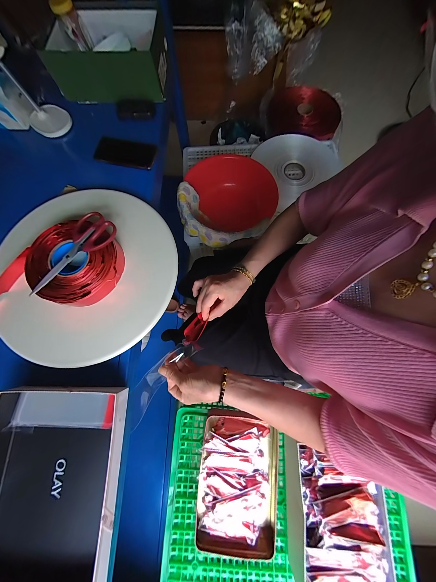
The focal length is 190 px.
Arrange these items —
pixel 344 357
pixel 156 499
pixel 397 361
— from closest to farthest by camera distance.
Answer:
pixel 397 361
pixel 344 357
pixel 156 499

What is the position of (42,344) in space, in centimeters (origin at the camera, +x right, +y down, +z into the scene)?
(-36.2, 11.1, 39.6)

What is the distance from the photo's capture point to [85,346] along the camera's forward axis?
1.288ft

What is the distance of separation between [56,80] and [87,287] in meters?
0.638

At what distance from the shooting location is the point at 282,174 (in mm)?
772

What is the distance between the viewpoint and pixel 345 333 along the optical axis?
21.5 centimetres

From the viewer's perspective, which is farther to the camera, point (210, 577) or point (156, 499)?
point (156, 499)

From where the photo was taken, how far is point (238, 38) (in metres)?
0.912

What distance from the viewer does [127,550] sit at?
2.247 ft

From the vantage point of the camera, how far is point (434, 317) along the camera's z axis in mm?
157

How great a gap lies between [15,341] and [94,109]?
680 mm

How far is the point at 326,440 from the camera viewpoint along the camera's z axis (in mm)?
283

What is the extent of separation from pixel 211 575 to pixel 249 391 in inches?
24.28

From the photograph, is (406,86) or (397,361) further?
(406,86)

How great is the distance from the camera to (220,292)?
0.354m

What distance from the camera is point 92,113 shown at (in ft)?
1.901

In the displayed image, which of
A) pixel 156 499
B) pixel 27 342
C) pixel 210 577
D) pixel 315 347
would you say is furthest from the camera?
pixel 156 499

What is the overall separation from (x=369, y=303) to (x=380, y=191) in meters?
0.124

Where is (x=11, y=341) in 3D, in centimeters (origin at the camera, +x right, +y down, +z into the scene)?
(-41.1, 10.1, 38.3)

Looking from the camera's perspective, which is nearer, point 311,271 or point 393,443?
point 393,443

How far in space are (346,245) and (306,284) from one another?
0.066 metres

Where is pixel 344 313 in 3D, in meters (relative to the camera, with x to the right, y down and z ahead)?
(0.144, 0.025, 0.218)

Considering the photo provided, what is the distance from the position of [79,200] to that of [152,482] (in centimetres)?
103.3
